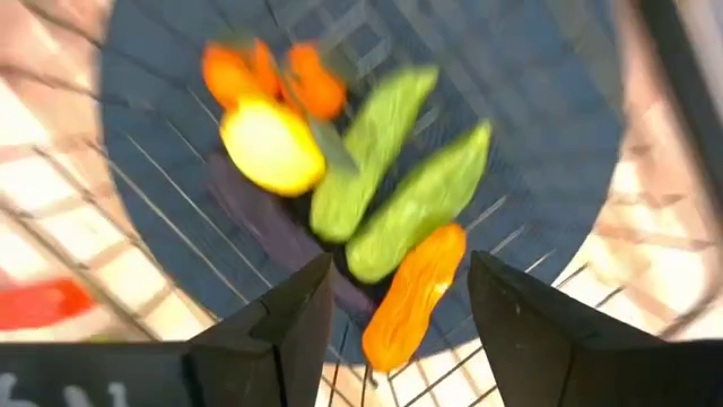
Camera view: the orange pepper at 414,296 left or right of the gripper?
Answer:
right
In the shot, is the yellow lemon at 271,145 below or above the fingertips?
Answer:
above
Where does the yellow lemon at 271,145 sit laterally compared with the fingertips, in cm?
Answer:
6.6 centimetres to the left
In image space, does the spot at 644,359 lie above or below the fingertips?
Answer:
below
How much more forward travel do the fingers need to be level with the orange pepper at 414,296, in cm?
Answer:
11.5 centimetres
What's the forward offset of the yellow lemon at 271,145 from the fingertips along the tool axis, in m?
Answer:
0.117 metres
